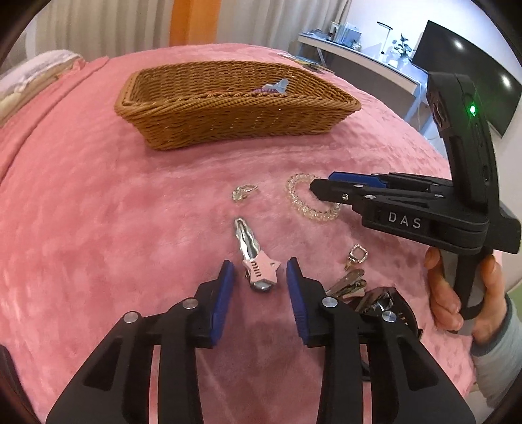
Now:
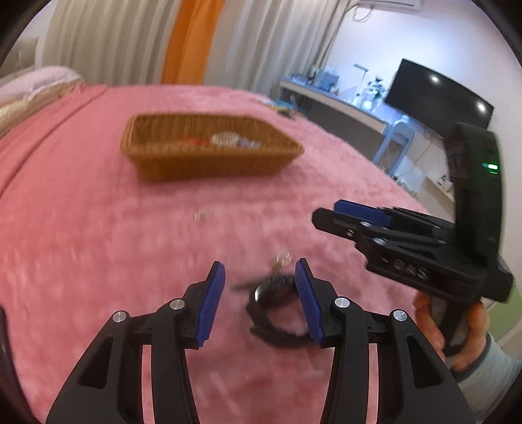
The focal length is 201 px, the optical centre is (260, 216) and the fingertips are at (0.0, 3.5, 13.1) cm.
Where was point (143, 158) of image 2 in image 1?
[149, 114]
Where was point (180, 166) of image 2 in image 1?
[203, 125]
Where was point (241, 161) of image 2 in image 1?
[284, 116]
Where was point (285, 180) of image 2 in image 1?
[338, 140]
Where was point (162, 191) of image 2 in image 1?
[180, 160]
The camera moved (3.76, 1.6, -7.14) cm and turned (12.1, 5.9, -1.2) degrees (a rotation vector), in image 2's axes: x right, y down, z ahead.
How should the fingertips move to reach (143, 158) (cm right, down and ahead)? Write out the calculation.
Match in image 1: (149, 114)
Lens distortion: too large to triangulate
Estimated depth ≈ 19.9 cm
Right of the camera ≈ -13.8 cm
Down from the camera ≈ -6.8 cm
From the fingertips = (right, down, depth) - fingertips = (-13.8, -6.8, 19.9) - (0.0, 3.5, 13.1) = (-13.8, -10.3, 6.8) cm
Would the fingertips close on that exact spot? no
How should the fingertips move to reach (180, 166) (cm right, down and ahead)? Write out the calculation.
Match in image 1: (203, 125)
Lens distortion: too large to triangulate
Estimated depth ≈ 24.5 cm
Right of the camera ≈ -10.6 cm
Down from the camera ≈ -6.6 cm
From the fingertips = (right, down, depth) - fingertips = (-10.6, -6.6, 24.5) - (0.0, 3.5, 13.1) = (-10.6, -10.1, 11.4) cm
Would the fingertips close on that exact spot? no
